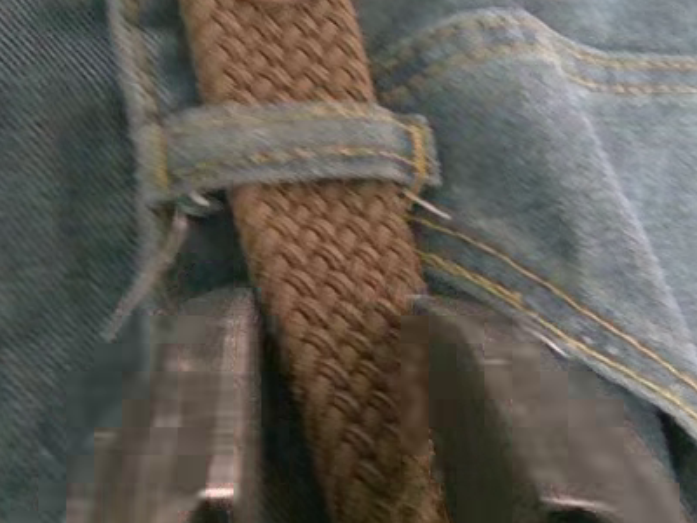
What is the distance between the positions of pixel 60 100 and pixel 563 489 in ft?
0.309

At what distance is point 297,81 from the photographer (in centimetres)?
11.1

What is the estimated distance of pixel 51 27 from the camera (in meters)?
0.111

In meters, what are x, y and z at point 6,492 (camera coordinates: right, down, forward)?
(-0.050, 0.034, 0.098)

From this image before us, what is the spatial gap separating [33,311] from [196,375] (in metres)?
0.049

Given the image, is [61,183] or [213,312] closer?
[213,312]

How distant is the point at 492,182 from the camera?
0.399 feet

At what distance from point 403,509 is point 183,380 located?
4.2cm

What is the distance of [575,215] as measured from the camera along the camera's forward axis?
119 mm

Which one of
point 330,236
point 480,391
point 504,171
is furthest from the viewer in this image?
point 504,171

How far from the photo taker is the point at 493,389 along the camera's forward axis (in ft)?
0.236

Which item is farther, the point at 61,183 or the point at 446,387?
the point at 61,183

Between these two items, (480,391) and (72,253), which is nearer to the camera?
(480,391)

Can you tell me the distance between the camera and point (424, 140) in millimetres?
121

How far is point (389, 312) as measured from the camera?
10.1 centimetres

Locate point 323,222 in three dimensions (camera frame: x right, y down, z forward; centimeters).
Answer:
(-0.4, -0.6, 10.1)

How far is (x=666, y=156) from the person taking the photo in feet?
0.529

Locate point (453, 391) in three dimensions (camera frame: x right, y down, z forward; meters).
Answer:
(0.012, 0.015, 0.084)

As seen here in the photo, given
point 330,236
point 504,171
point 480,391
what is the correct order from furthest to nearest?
1. point 504,171
2. point 330,236
3. point 480,391

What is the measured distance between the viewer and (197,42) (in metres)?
0.109
